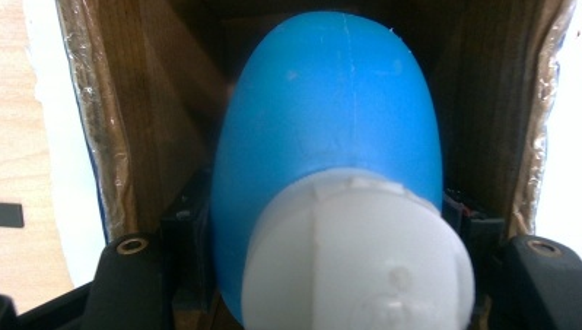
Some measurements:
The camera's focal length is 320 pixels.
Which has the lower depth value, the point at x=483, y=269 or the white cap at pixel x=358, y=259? Pretty sure it's the white cap at pixel x=358, y=259.
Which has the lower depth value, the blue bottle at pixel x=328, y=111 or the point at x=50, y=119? Pretty sure it's the blue bottle at pixel x=328, y=111.
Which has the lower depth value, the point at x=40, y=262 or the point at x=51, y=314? Pretty sure it's the point at x=51, y=314.
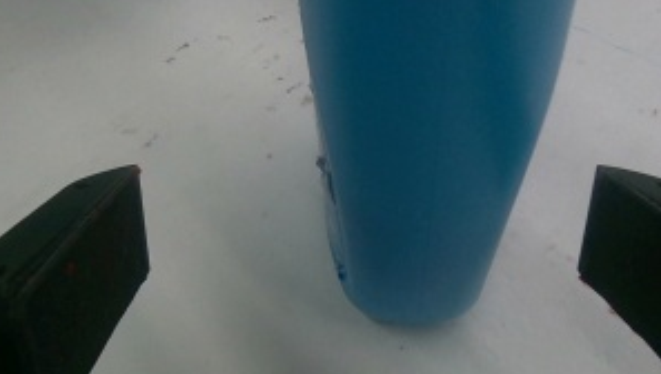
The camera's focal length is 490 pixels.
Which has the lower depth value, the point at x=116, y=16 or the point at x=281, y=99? Pretty sure it's the point at x=281, y=99.
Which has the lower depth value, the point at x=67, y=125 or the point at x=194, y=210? Pretty sure it's the point at x=194, y=210.
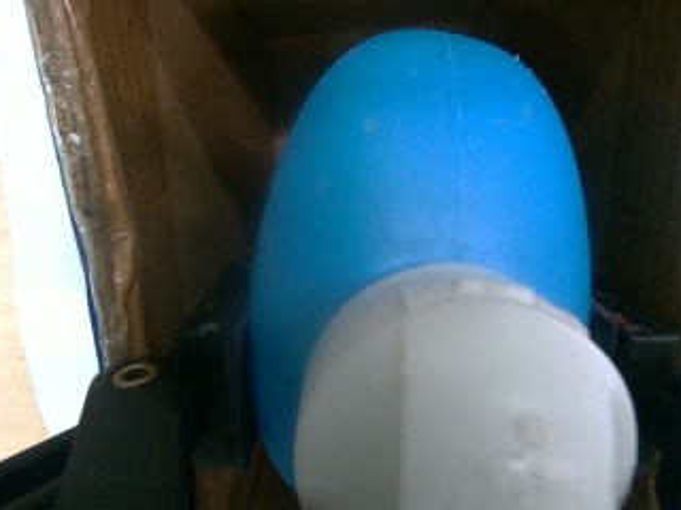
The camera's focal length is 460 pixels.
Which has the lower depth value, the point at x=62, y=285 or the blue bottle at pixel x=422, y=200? Pretty sure it's the blue bottle at pixel x=422, y=200.
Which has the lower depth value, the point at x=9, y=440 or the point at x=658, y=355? Pretty sure it's the point at x=658, y=355.
